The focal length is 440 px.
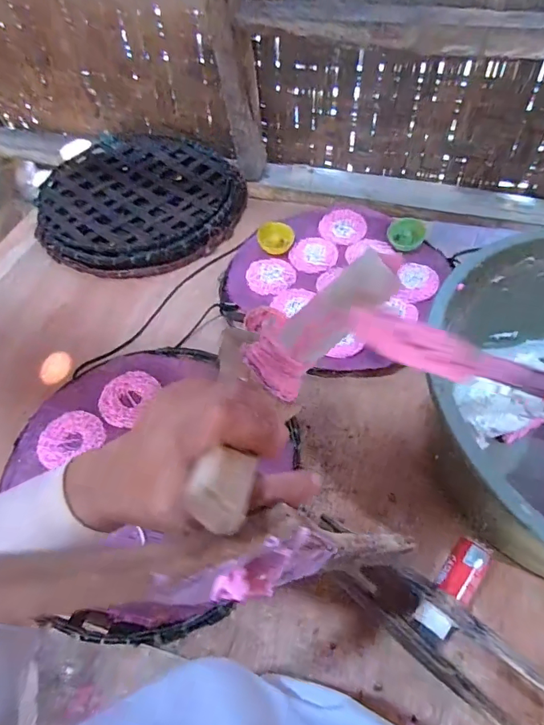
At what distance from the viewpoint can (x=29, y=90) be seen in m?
1.084

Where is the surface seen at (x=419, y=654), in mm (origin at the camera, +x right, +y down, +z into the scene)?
(133, 262, 387)

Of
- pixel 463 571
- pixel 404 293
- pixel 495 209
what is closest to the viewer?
pixel 463 571

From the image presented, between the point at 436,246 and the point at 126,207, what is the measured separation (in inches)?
22.22

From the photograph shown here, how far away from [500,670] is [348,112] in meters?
0.933

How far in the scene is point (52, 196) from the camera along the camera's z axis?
0.861 meters

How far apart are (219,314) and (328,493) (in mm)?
317

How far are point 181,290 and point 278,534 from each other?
59.9cm

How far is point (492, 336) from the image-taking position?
635 millimetres

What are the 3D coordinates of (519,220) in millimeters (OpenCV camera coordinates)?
(475, -270, 851)

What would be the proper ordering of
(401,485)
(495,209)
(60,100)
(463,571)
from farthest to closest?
(60,100), (495,209), (401,485), (463,571)

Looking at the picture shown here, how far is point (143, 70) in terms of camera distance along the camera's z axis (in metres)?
0.944

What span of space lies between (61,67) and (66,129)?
142mm

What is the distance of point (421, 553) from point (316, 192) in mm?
740

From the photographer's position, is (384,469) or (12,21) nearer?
(384,469)

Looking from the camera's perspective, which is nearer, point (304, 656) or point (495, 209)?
point (304, 656)

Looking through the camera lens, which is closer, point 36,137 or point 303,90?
point 303,90

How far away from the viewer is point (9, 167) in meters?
1.215

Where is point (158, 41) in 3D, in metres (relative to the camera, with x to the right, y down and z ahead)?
(-0.223, -0.632, 0.901)

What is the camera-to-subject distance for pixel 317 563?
24.0 centimetres

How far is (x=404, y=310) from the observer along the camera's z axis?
0.678 m

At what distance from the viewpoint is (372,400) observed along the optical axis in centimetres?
60.5

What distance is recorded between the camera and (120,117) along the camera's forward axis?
3.397ft
